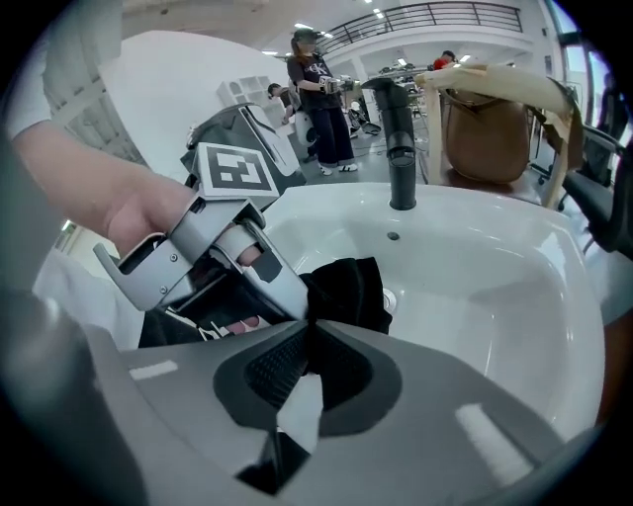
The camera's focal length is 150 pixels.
Question: Which one is more distant from the lens: the spot at 350,218 or the spot at 203,250?
Answer: Farther: the spot at 350,218

Question: Depth to the spot at 390,201, please. [mm]
Answer: 241 millimetres from the camera.

Question: What is the distance between the camera and the spot at 205,164, in mm?
Answer: Its depth is about 93 millimetres.

